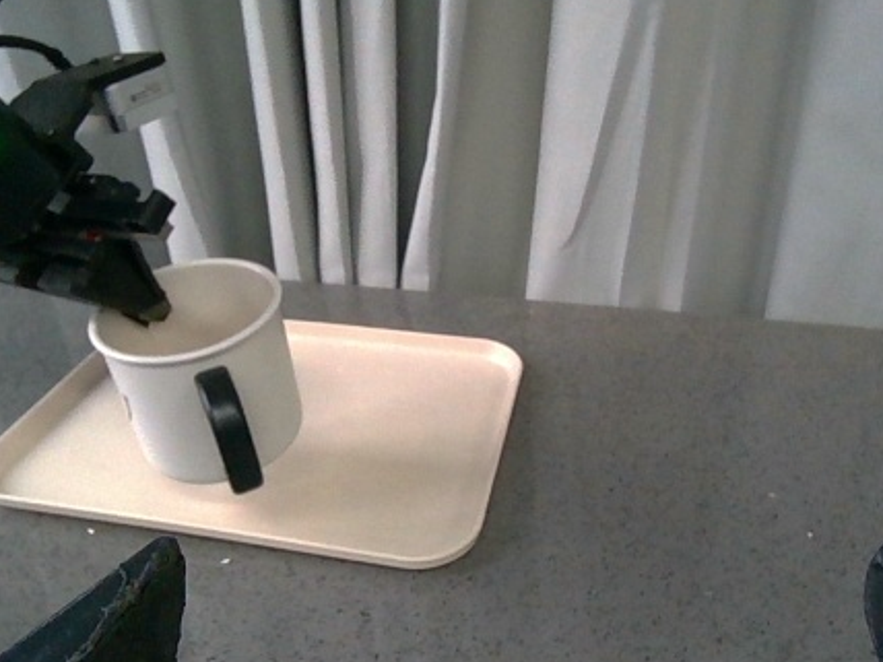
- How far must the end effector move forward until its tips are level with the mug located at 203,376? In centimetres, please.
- The forward offset of the mug located at 203,376 from the gripper's fingertips along the gripper's axis is 26.8 centimetres.
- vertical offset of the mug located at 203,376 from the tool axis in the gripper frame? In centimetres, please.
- In the gripper's own frame, the vertical correction needed to align with the mug located at 203,376 is 12.7 centimetres down.
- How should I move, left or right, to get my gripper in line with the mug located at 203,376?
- In this image, the mug located at 203,376 sits on the gripper's left.
